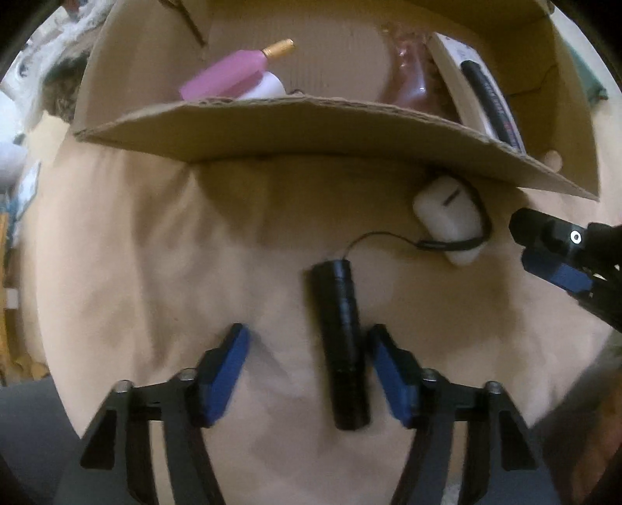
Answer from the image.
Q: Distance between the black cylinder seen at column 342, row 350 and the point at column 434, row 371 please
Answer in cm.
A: 4.3 cm.
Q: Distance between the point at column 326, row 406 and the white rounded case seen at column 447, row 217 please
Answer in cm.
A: 12.1 cm.
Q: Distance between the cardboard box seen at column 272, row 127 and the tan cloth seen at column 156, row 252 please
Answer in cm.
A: 9.3 cm.
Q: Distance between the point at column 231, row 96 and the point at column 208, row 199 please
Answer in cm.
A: 5.6 cm.
